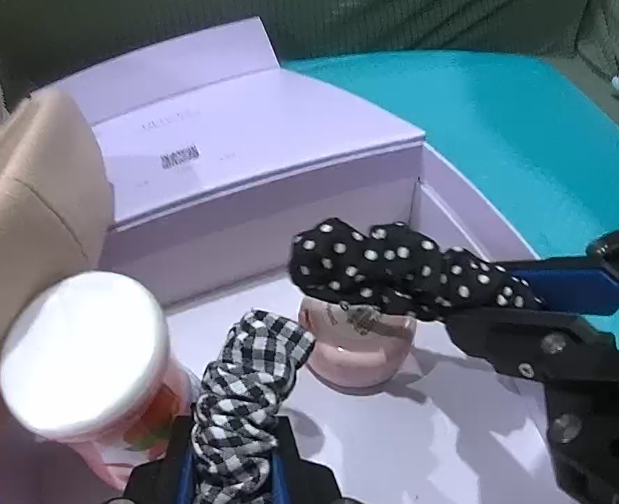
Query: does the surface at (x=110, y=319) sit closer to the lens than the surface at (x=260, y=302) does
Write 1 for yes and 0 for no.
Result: 1
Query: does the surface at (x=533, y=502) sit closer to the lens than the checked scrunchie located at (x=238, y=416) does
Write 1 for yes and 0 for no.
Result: 0
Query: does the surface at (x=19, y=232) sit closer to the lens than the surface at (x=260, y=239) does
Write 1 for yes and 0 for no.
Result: 1
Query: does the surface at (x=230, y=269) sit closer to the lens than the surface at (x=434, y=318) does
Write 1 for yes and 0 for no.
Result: 0
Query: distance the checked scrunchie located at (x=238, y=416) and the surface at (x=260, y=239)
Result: 10.7 centimetres
